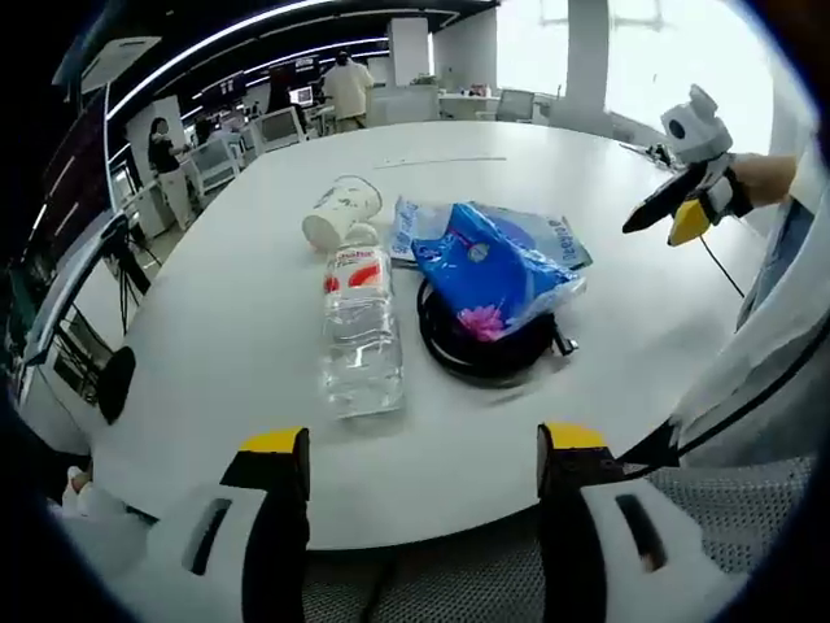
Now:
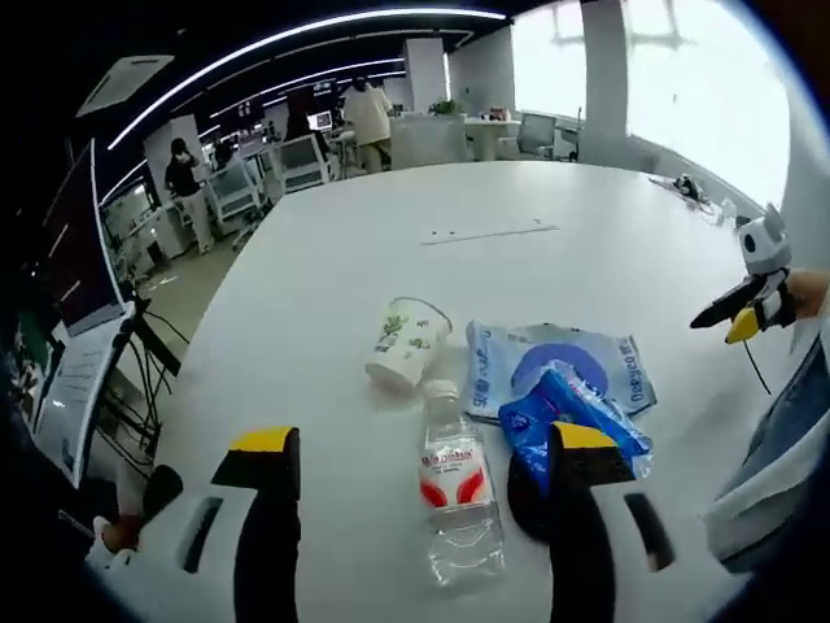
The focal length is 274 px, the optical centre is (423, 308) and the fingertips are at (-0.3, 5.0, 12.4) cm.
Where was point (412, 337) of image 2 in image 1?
[342, 197]
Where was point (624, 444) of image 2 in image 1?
[547, 275]
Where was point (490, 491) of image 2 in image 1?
[387, 286]
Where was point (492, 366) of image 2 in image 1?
[415, 227]
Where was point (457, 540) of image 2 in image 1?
[354, 359]
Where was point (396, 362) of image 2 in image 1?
[325, 212]
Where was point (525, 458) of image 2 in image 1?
[434, 278]
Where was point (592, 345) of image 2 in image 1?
[519, 220]
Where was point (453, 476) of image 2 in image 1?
[349, 267]
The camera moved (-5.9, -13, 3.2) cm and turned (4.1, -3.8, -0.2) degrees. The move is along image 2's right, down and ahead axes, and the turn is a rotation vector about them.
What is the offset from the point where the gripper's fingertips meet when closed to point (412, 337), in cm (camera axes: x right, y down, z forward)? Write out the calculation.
Same point in image 1: (342, 197)
Lens distortion: too large to triangulate
Depth ≈ 25.9 cm
Right of the camera = (x - centre x) · depth / focal length = (412 - 423) · 25.9 / 274 = -1.0 cm
Down from the camera = (y - centre y) · depth / focal length = (337 - 308) · 25.9 / 274 = 2.7 cm
Offset = (right, down, depth) - fingertips = (-1.0, 2.7, 25.9) - (-0.3, 5.0, 12.4) = (-0.7, -2.3, 13.5) cm
Would the fingertips close on that exact spot? no
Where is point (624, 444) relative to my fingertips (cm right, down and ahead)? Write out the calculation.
Same point in image 1: (547, 275)
Lens distortion: too large to triangulate
Depth ≈ 17.0 cm
Right of the camera ≈ 17.7 cm
Down from the camera ≈ 12.0 cm
Offset = (right, down, depth) - fingertips = (17.7, 12.0, 17.0) - (-0.3, 5.0, 12.4) = (18.0, 7.0, 4.6) cm
Would the fingertips close on that exact spot? no
